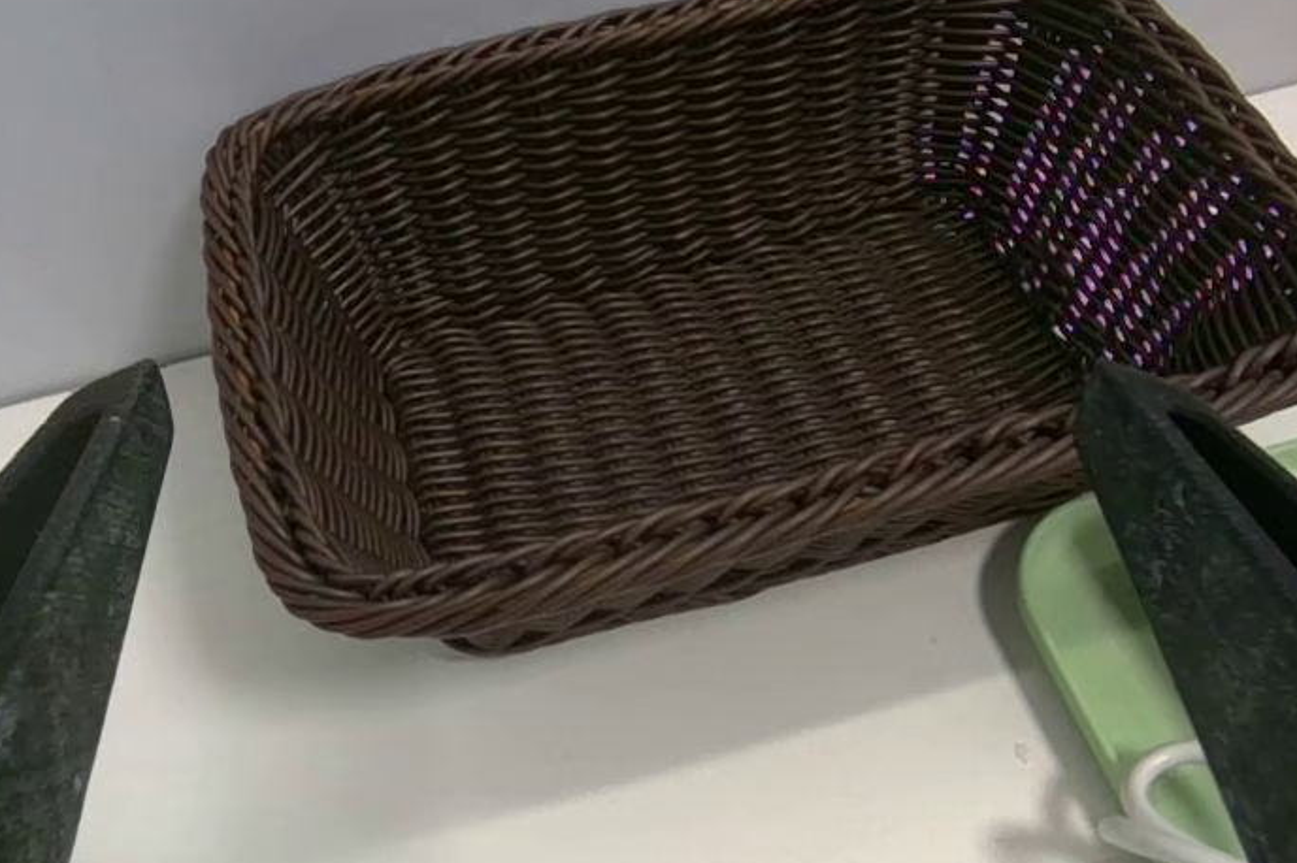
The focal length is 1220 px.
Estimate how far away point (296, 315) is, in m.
0.376
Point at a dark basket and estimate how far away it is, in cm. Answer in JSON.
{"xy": [643, 534], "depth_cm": 28.7}
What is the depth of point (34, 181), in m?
0.400
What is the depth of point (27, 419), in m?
0.467
